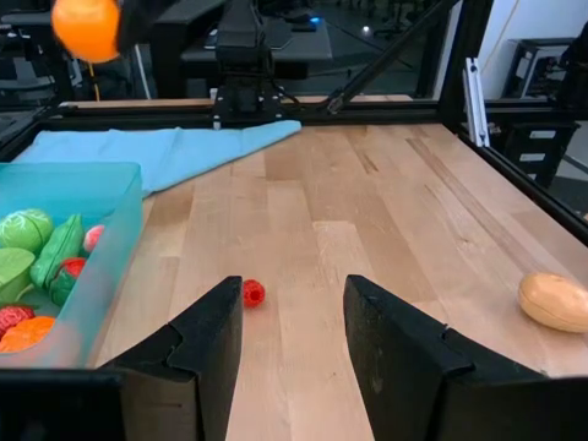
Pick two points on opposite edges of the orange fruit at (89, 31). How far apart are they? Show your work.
True span ≈ 4.8 cm
Edge pixels: (54, 31), (116, 31)
Span in pixels = 116 - 54 = 62 px
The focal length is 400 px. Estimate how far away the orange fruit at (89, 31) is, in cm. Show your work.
Distance = focal length · true span / span in pixels = 400 · 4.8 / 62 = 31.0 cm
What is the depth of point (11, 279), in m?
0.322
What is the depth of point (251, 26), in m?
0.608
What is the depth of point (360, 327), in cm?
8.9
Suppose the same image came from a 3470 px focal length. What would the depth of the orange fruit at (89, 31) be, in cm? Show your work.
Distance = focal length · true span / span in pixels = 3470 · 4.8 / 62 = 268.6 cm
